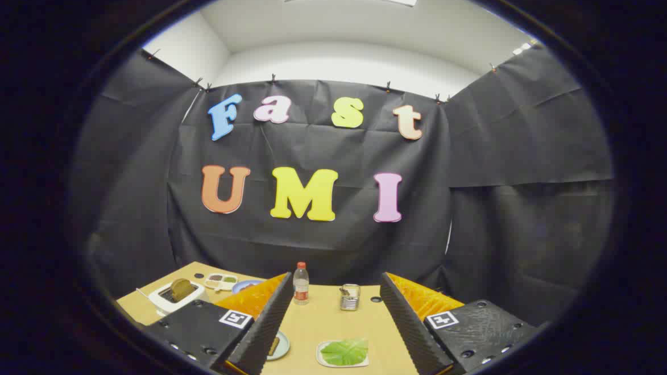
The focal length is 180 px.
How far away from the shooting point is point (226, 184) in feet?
3.101

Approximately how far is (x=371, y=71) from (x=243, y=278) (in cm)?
171.3

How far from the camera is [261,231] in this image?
3.042 ft

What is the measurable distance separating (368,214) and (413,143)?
558mm

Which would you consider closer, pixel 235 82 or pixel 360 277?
pixel 360 277

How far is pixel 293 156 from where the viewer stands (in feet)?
3.242

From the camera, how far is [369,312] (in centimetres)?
55.0

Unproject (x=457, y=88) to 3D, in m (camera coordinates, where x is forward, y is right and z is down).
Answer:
(1.043, 1.027, -0.987)

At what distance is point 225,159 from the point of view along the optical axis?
3.170 ft

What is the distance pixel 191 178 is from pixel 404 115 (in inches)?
56.09

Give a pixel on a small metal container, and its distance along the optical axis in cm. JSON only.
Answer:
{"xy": [349, 297], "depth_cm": 58.5}

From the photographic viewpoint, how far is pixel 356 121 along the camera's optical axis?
1.020 metres

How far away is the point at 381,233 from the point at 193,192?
1170 millimetres

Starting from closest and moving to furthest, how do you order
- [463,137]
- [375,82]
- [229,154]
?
[463,137], [229,154], [375,82]

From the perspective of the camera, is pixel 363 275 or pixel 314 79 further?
pixel 314 79

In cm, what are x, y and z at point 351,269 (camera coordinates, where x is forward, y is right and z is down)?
(93.0, 9.8, 52.4)

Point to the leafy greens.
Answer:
[345,351]

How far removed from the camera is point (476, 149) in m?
0.736

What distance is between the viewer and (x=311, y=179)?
98.0 cm
